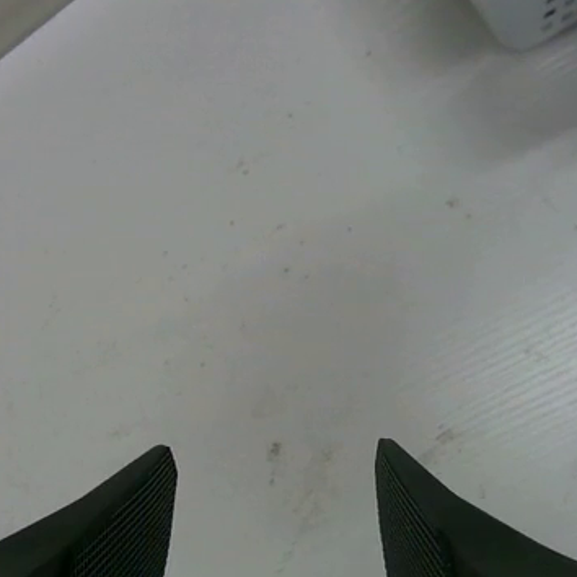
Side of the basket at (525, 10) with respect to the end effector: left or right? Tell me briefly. Right!
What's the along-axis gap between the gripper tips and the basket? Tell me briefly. 25.3 centimetres in the pointing direction.
